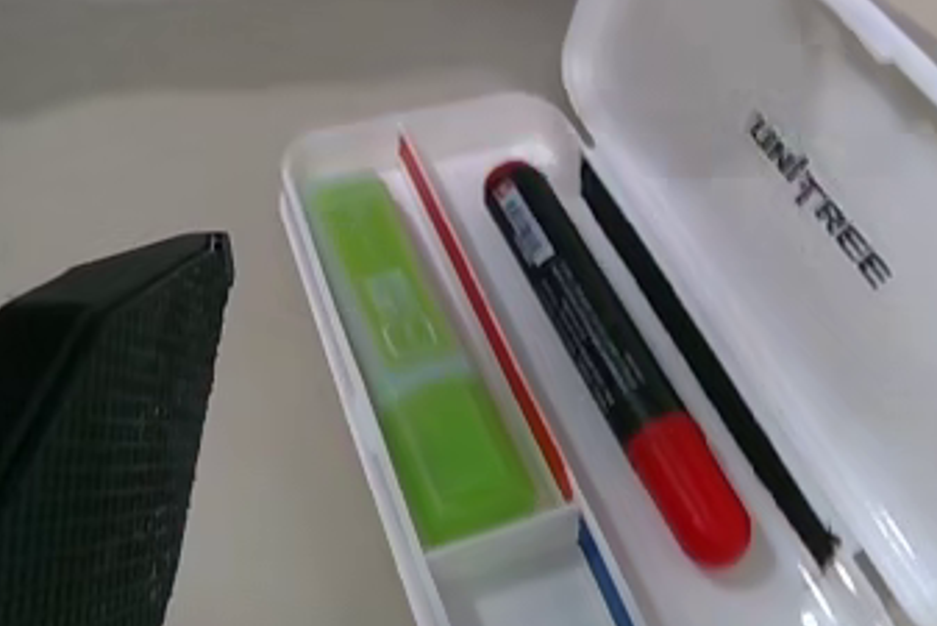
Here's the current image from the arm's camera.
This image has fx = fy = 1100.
need width of the lime-green highlighter seen at (462, 477)
Measure in mm.
Answer: About 24 millimeters.
Need depth of the lid seen at (796, 162) from the camera. Measure in mm.
Answer: About 252 millimeters.
